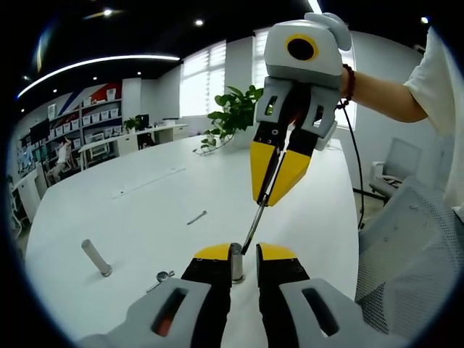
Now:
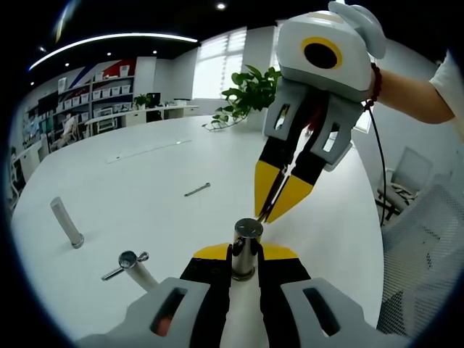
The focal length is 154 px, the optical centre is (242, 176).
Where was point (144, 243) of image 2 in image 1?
[163, 265]
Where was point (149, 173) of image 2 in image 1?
[154, 206]
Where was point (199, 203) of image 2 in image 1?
[200, 229]
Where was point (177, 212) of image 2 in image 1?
[184, 238]
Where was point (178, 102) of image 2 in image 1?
[167, 122]
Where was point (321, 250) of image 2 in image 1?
[299, 256]
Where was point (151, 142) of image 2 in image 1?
[149, 173]
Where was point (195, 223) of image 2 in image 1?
[199, 245]
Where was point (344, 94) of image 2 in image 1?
moved
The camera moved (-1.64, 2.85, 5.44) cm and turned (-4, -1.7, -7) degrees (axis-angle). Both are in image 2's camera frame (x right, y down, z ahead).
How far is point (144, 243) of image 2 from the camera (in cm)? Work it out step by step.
In image 1: (163, 265)
Lens distortion: too large to triangulate
Depth by eye ≈ 13.3 cm
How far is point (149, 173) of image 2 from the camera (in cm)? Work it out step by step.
In image 1: (154, 206)
Lens distortion: too large to triangulate
Depth by eye ≈ 26.8 cm
